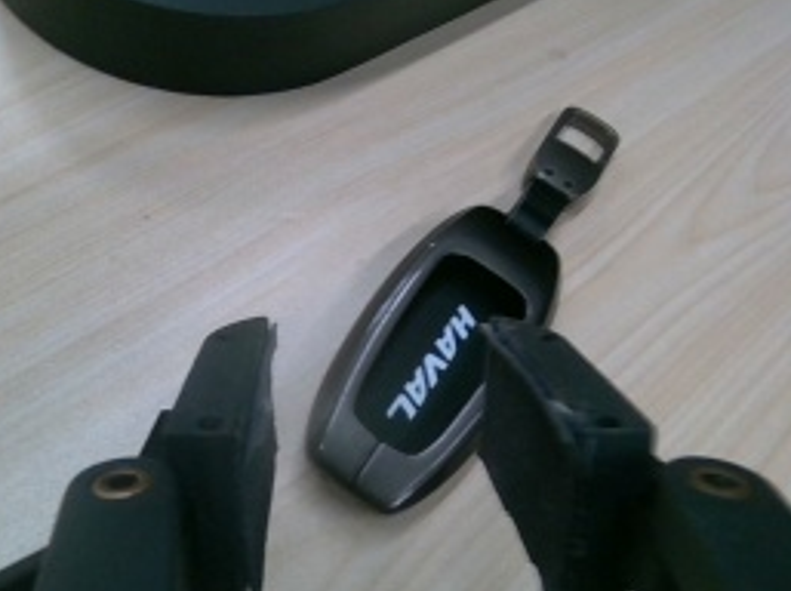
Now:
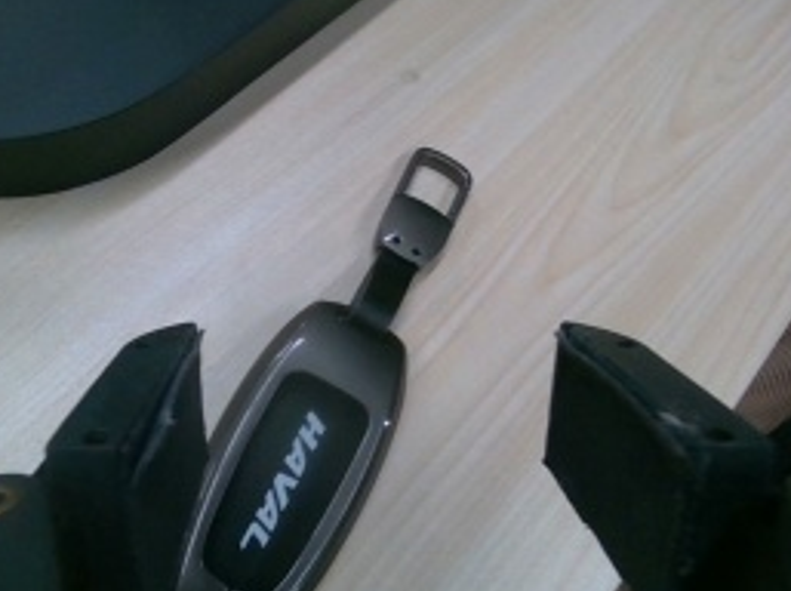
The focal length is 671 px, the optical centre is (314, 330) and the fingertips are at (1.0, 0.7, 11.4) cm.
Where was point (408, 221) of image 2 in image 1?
[560, 159]
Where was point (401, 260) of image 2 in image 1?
[554, 190]
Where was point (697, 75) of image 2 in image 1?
out of view
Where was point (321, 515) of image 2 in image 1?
[470, 399]
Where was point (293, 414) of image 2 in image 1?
[445, 304]
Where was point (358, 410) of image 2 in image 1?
[511, 308]
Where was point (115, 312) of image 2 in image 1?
[277, 199]
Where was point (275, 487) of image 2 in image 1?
[425, 365]
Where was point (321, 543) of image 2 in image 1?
[468, 426]
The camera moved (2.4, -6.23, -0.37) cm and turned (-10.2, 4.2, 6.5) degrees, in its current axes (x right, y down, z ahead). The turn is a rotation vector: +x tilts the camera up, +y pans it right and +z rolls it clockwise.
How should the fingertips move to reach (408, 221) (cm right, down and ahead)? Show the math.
In image 1: (560, 159)
Lens distortion: small
With the camera's turn undone = (560, 159) rotated by (10.2, -4.2, -6.5) degrees = (491, 4)
Parallax in y = 4 - 221 = -217 px
Pixels from centre = 4 - 330 = -326 px
Depth = (focal length * move down - pixels from centre * move ahead) / parallax = (671 * (-6.23) - (-326) * (-0.37)) / (-217) = (-4180.33 - 120.62) / (-217) = -4300.95 / (-217) = 19.8 cm
Right of the camera = (x - centre x) * depth / focal length = (408 - 314) * 19.8 / 671 = 2.8 cm
Down from the camera = (y - centre y) * depth / focal length = (221 - 330) * 19.8 / 671 = -3.2 cm
Offset = (right, down, depth) - fingertips = (2.8, -3.2, 19.8) - (1.0, 0.7, 11.4) = (1.8, -3.9, 8.4) cm
Would the fingertips close on that exact spot? no
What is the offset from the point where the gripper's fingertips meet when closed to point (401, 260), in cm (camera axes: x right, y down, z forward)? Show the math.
In image 1: (554, 190)
Lens distortion: small
With the camera's turn undone = (554, 190) rotated by (10.2, -4.2, -6.5) degrees = (487, 39)
Parallax in y = 39 - 260 = -221 px
Pixels from centre = 39 - 330 = -291 px
Depth = (focal length * move down - pixels from centre * move ahead) / parallax = (671 * (-6.23) - (-291) * (-0.37)) / (-221) = (-4180.33 - 107.67) / (-221) = -4288 / (-221) = 19.4 cm
Right of the camera = (x - centre x) * depth / focal length = (401 - 314) * 19.4 / 671 = 2.5 cm
Down from the camera = (y - centre y) * depth / focal length = (260 - 330) * 19.4 / 671 = -2.0 cm
Offset = (right, down, depth) - fingertips = (2.5, -2.0, 19.4) - (1.0, 0.7, 11.4) = (1.5, -2.7, 8.0) cm
Would the fingertips close on that exact spot? no
